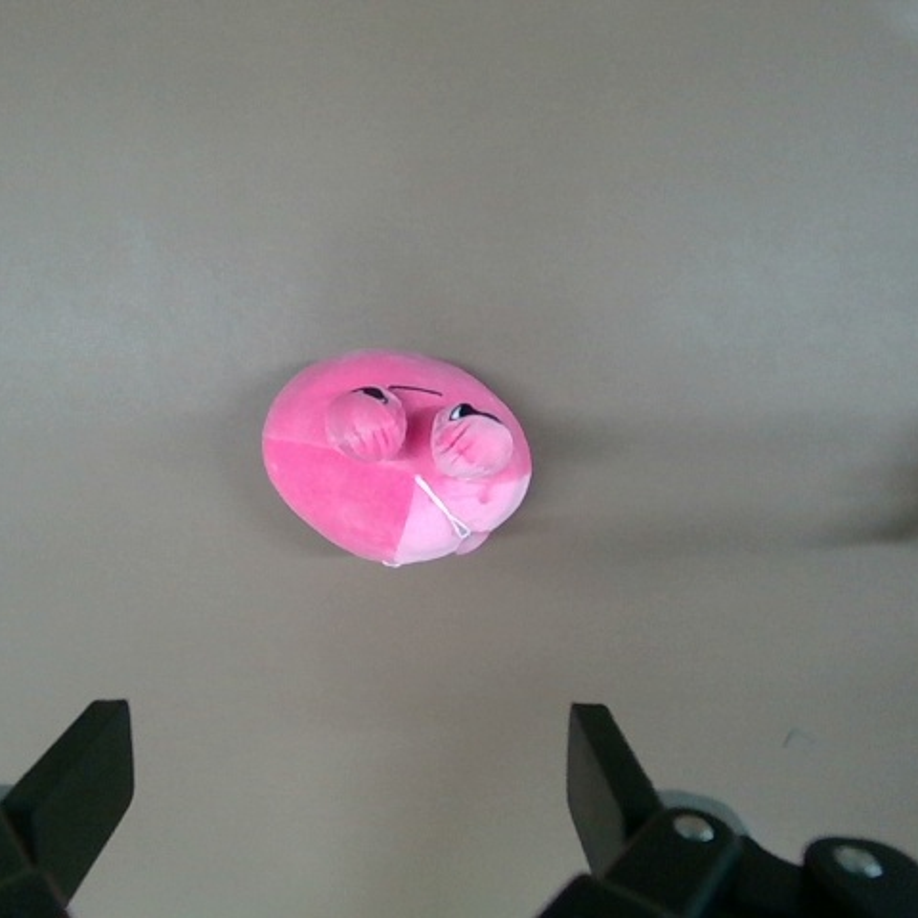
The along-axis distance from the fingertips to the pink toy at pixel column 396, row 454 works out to 30.0 cm.
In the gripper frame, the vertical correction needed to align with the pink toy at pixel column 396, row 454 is 4.4 cm up.
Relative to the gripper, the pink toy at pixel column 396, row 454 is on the right.
